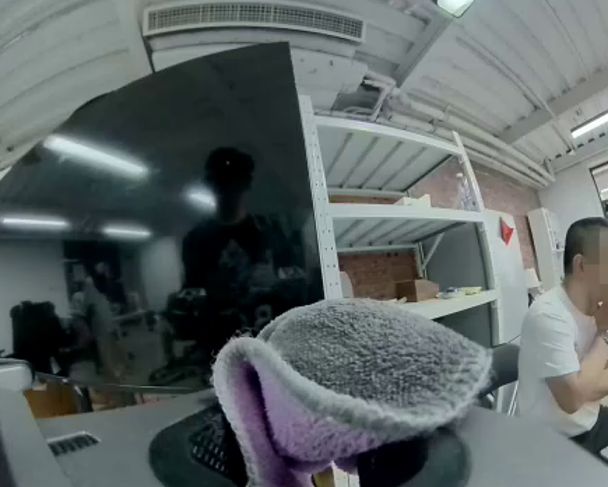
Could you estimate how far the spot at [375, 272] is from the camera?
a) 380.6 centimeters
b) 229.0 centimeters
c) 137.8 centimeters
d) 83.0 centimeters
c) 137.8 centimeters
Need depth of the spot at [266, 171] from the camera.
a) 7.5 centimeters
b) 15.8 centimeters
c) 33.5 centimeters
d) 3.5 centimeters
c) 33.5 centimeters
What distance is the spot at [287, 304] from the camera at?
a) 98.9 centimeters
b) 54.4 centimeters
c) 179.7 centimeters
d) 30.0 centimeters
d) 30.0 centimeters
